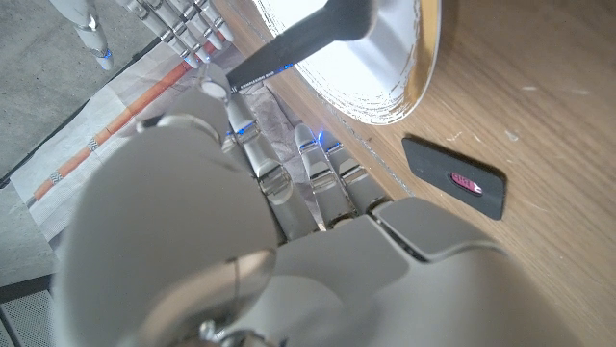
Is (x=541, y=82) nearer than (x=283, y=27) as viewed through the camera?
Yes

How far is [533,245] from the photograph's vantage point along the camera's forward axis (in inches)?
7.47

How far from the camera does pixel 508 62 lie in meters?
0.11

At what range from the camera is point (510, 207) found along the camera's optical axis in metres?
0.18

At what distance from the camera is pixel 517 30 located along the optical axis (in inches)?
3.88

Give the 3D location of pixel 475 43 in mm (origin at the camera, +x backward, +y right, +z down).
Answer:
(-116, 93, -67)

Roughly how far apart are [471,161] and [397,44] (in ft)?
0.35

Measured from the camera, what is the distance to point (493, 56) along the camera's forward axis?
0.372 feet

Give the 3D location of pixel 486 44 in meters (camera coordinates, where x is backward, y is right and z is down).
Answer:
(-0.113, 0.096, -0.064)

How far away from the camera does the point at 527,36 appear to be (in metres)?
0.10

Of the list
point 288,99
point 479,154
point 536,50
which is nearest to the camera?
point 536,50

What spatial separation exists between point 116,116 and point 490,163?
3.057ft

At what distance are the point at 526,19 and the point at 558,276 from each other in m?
0.22

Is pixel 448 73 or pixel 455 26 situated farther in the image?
pixel 448 73

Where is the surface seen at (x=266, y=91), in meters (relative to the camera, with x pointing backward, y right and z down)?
(-0.671, -0.115, -0.250)

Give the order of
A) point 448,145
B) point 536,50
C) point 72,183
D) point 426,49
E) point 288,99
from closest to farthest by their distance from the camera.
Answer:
point 536,50, point 426,49, point 448,145, point 288,99, point 72,183

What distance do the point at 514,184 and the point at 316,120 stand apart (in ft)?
1.25

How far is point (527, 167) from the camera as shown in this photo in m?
0.14

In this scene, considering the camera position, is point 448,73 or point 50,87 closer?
point 448,73

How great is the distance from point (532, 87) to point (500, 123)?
1.21 inches

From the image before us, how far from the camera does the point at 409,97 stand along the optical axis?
0.543 ft

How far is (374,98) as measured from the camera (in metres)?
0.22

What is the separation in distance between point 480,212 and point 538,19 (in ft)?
0.60
